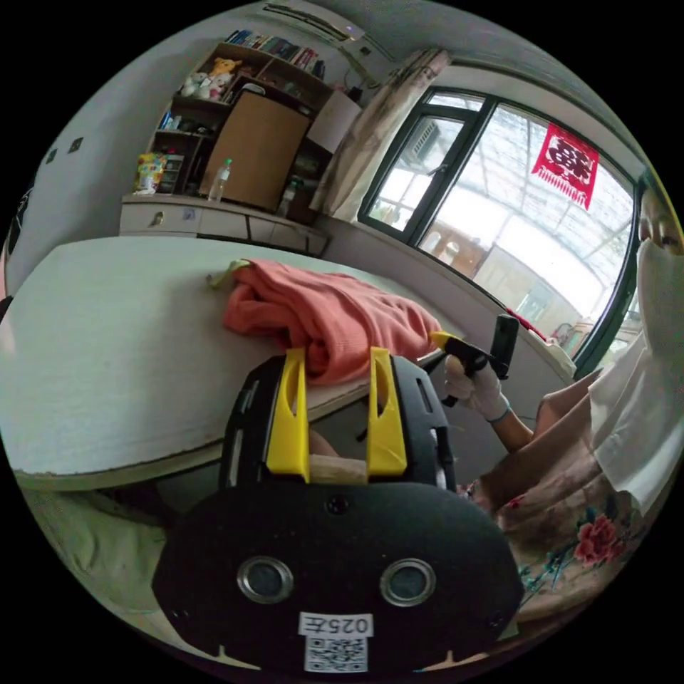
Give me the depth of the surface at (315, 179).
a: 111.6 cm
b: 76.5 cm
a
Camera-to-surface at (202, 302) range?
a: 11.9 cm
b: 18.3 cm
b
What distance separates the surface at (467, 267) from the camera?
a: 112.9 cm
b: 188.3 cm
a
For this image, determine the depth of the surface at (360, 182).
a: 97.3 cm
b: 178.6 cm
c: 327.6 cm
a
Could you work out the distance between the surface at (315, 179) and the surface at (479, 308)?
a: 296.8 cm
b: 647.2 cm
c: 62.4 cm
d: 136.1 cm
d
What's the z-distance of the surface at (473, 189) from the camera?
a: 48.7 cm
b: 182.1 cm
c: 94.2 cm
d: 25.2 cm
c
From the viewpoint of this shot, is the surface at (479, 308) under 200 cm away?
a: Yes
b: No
a
